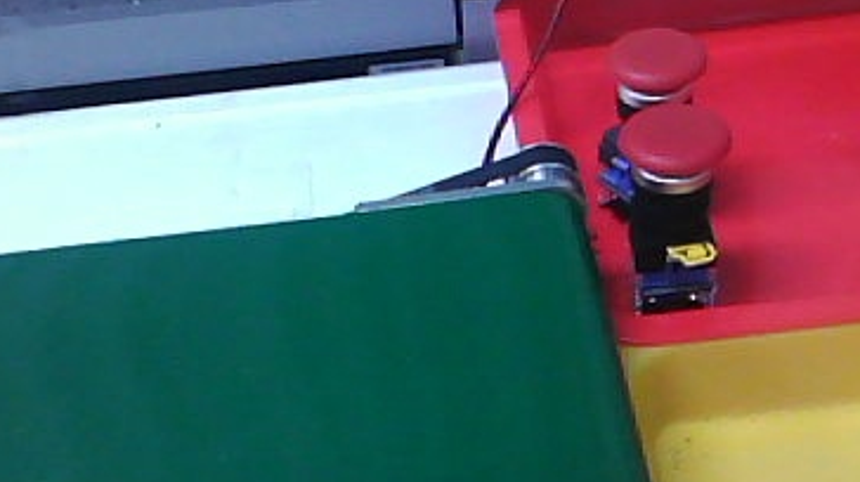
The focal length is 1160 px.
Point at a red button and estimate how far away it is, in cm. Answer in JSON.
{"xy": [674, 140], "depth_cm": 40.0}
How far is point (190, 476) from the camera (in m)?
0.327
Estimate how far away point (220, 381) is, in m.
0.352
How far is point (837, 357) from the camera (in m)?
0.396
